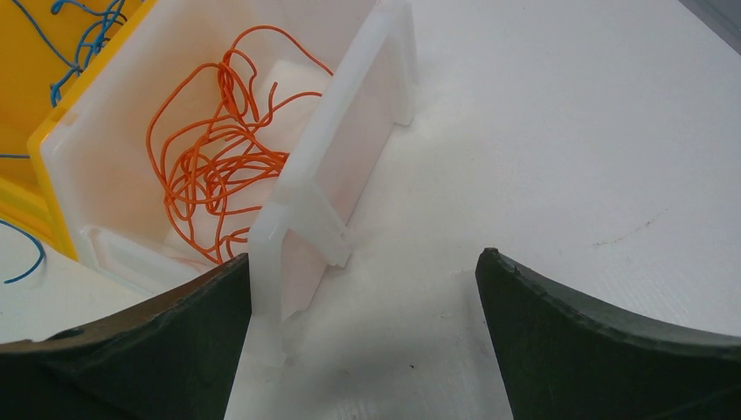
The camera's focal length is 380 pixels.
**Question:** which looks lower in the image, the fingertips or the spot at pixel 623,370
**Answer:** the spot at pixel 623,370

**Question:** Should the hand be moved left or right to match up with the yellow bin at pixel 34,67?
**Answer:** left

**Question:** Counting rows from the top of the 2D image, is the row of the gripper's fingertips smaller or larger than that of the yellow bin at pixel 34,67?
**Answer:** larger

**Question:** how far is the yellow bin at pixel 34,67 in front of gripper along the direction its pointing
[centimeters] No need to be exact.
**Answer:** 14 cm

